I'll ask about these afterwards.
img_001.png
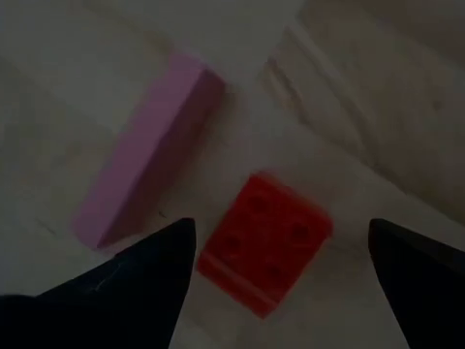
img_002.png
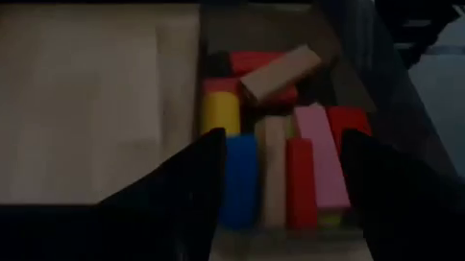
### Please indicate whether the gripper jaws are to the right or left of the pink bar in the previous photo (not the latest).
Right.

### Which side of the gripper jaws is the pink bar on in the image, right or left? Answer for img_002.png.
Right.

